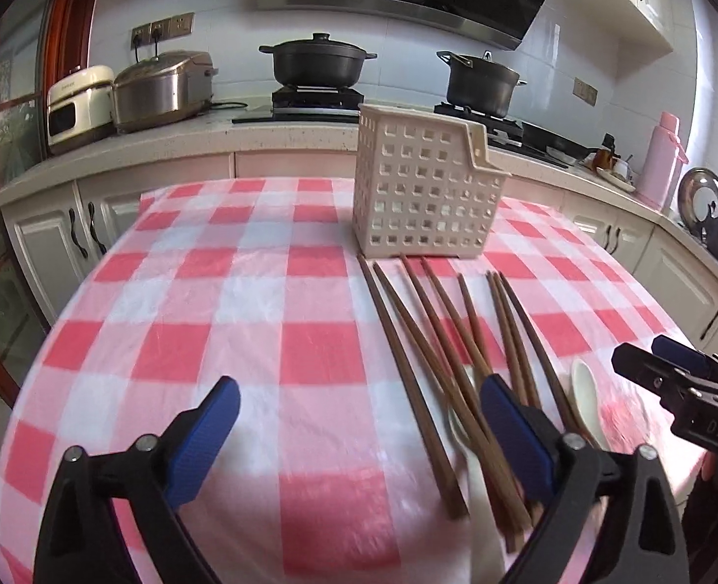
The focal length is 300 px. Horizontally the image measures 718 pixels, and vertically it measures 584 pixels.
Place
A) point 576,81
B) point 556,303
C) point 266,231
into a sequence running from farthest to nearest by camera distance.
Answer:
point 576,81 → point 266,231 → point 556,303

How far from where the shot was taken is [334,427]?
0.163 meters

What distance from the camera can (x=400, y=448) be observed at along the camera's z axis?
15.5cm

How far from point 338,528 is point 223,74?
1.173 meters

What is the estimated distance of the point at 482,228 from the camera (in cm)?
30.8

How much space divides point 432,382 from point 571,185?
65.8cm

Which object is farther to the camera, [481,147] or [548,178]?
[548,178]

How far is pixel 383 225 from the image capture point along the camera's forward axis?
0.284 m

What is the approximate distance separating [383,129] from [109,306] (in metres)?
0.290

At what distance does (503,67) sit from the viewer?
56.3 centimetres

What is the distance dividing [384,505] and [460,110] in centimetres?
83.3

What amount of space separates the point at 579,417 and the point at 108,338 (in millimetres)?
367

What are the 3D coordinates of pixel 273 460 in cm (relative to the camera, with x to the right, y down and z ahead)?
(-4.6, 9.0, 14.2)

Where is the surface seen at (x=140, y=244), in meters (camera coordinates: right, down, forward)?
(-0.266, -0.058, 0.297)

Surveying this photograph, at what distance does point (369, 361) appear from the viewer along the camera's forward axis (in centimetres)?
20.4

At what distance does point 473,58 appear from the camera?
57.6cm

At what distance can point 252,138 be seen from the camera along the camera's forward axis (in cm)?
43.0

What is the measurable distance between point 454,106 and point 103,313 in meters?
0.909

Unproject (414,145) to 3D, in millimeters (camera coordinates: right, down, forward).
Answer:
(47, -126, 237)

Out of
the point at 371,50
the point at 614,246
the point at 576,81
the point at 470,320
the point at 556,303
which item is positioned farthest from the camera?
the point at 576,81

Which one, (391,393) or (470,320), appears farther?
(470,320)

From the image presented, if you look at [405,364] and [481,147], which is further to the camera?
[481,147]

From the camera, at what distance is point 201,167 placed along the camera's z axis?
17.88 inches
